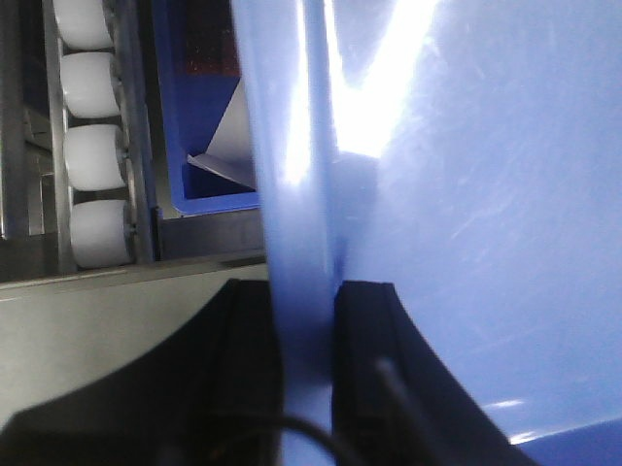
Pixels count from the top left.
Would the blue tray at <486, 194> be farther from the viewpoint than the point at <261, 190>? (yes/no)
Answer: Yes
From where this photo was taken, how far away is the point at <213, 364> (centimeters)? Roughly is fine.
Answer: 8
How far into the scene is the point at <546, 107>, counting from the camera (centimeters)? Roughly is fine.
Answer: 14
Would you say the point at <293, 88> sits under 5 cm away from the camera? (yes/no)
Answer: No
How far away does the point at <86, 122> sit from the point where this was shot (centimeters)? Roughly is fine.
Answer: 24
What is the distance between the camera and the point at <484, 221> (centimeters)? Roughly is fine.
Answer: 15
